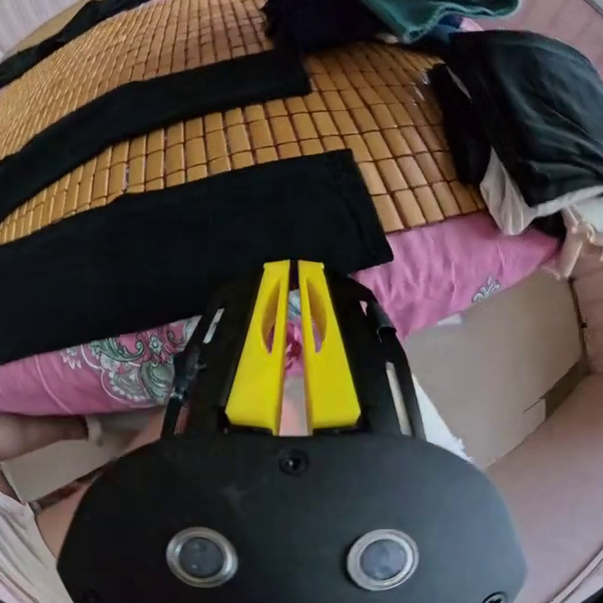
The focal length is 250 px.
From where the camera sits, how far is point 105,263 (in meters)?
0.22

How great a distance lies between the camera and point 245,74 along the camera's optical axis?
25.2cm

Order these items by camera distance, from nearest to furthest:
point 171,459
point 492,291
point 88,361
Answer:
point 171,459 < point 88,361 < point 492,291

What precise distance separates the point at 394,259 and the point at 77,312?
1.129ft

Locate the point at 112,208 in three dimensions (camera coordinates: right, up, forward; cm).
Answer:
(-21.7, 9.9, 22.9)

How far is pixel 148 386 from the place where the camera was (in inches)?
9.13

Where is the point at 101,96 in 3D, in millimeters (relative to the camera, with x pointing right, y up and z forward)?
(-324, 313, 238)

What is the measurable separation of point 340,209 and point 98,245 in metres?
0.27

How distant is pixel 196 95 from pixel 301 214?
229 millimetres

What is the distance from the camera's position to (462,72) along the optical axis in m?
0.20

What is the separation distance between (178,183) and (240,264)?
0.12 m

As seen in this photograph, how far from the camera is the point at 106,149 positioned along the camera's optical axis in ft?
0.80

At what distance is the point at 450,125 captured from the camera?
243 mm

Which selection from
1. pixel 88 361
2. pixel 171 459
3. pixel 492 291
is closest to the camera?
pixel 171 459

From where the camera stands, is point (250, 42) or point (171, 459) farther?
point (250, 42)

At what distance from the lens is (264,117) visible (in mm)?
253

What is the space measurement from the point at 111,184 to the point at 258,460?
0.34 m

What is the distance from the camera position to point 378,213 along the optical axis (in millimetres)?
242

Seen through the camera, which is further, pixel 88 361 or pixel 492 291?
pixel 492 291

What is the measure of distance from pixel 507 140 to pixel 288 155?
9.96 inches

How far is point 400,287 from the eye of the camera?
0.783 ft

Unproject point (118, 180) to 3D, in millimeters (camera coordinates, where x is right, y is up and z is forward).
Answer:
(-224, 139, 238)
